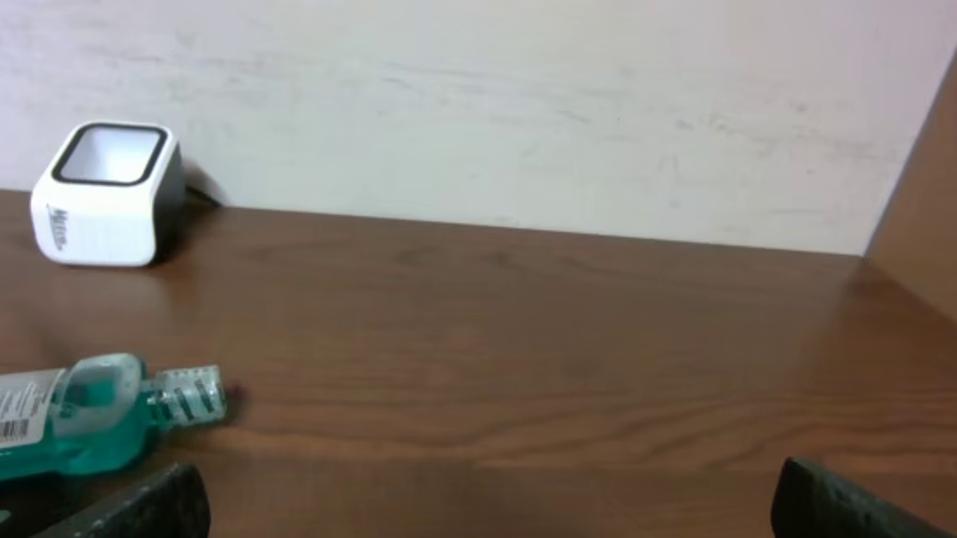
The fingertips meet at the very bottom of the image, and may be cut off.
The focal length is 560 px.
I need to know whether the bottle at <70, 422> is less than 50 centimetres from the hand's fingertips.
yes

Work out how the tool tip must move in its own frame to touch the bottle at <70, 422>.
left 19.6 centimetres / down 8.7 centimetres / forward 14.3 centimetres

